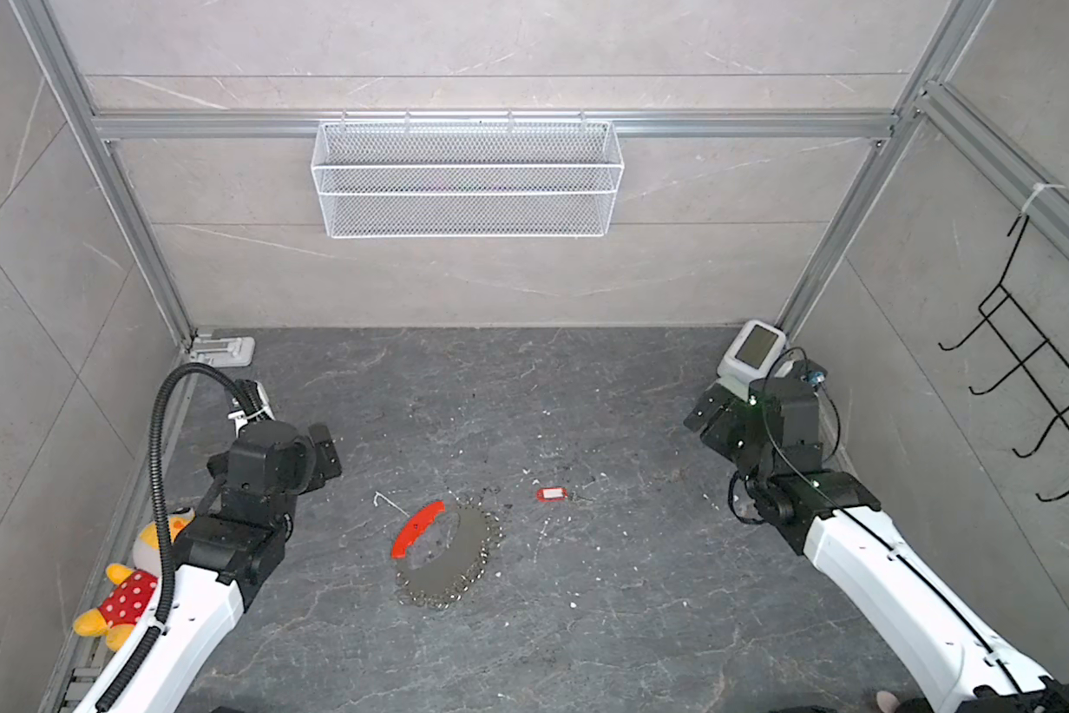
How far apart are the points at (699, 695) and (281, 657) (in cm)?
55.0
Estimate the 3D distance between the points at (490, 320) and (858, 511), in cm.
80.5
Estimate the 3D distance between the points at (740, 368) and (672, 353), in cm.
12.8
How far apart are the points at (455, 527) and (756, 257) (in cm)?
73.4
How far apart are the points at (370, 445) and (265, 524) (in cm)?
47.5
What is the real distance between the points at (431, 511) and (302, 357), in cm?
41.6
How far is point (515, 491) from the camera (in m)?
1.008
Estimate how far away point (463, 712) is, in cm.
80.2
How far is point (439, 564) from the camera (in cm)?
93.3
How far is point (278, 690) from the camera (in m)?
0.815
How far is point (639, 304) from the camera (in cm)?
124.2
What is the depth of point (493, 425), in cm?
109.1
